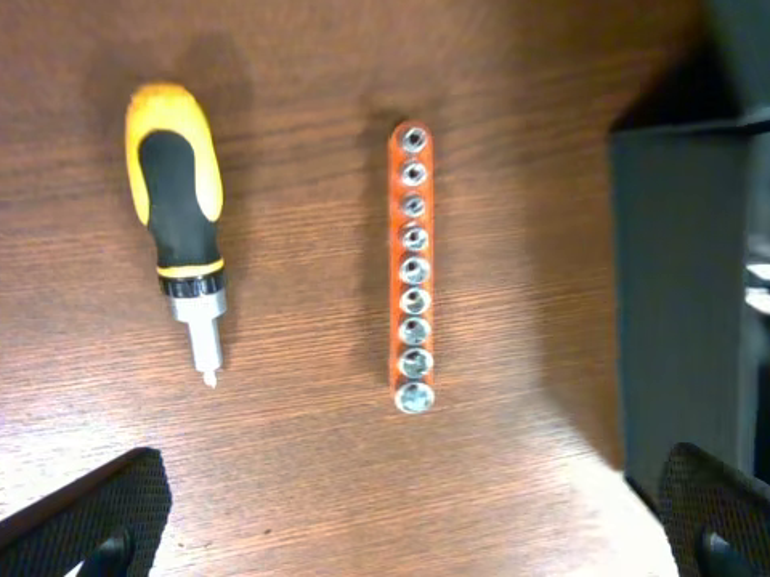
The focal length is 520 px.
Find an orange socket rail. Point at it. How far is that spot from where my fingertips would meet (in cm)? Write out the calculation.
Where the fingertips would meet: pixel (411, 474), depth ~ 9.5 cm
Orange socket rail: pixel (409, 145), depth ~ 19.7 cm
Ahead = object depth - fingertip depth = 19.7 - 9.5 = 10.2 cm
Right of the fingertips ~ -0.2 cm
Down from the fingertips ~ -8.9 cm
Distance = sqrt(ahead**2 + right**2 + down**2) = sqrt(10.2**2 + (-0.2)**2 + (-8.9)**2) = 13.5 cm
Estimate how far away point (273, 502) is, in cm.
25.1
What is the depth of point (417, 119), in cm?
21.2
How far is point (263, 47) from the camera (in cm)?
19.7
